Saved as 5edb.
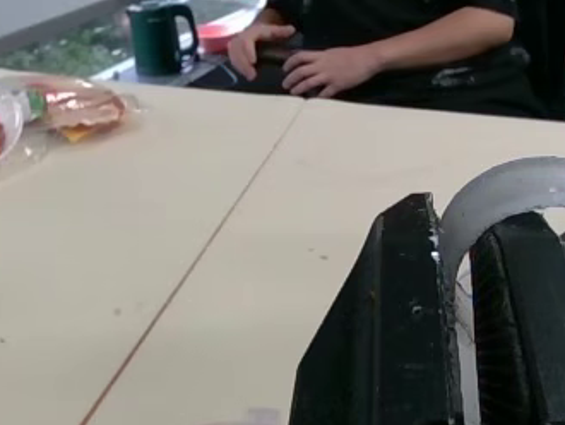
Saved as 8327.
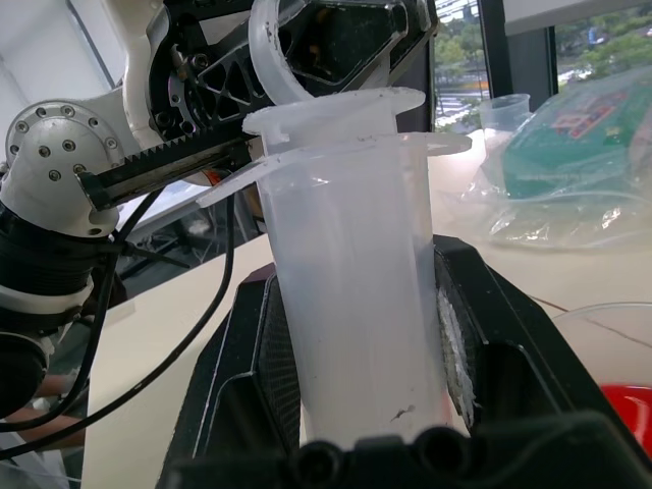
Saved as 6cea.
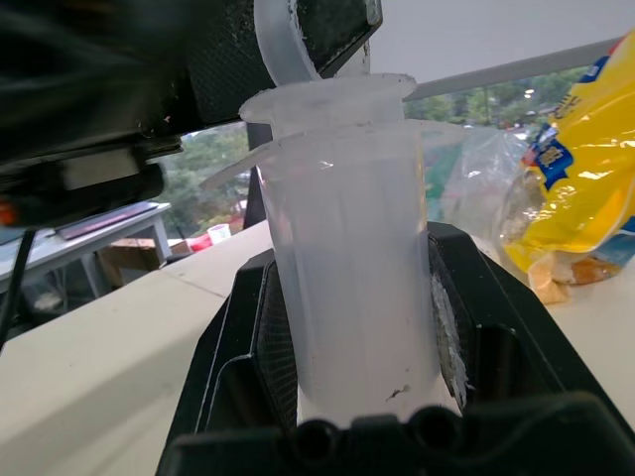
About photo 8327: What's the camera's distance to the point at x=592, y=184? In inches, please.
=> 15.6 inches
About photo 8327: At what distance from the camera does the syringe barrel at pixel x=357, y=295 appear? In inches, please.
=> 3.0 inches
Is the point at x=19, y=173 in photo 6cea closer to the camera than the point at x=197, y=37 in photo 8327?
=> yes
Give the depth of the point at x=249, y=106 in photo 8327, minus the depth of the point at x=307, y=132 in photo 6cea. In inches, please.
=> 1.4 inches
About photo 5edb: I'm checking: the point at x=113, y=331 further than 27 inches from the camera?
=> no
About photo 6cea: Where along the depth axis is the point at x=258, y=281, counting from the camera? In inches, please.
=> 3.1 inches
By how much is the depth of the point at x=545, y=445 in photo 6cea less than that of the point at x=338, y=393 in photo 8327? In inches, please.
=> 1.3 inches
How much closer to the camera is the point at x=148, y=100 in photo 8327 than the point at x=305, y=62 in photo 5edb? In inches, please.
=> 35.4 inches
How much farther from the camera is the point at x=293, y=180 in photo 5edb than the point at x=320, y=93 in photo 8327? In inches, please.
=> 19.5 inches
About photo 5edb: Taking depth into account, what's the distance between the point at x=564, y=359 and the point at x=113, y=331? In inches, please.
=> 15.5 inches
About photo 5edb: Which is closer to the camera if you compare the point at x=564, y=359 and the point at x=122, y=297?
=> the point at x=564, y=359
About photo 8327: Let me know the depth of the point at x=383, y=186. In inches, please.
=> 2.9 inches
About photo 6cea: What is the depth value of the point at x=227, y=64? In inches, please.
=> 3.4 inches
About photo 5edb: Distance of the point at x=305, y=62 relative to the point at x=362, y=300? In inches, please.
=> 38.7 inches
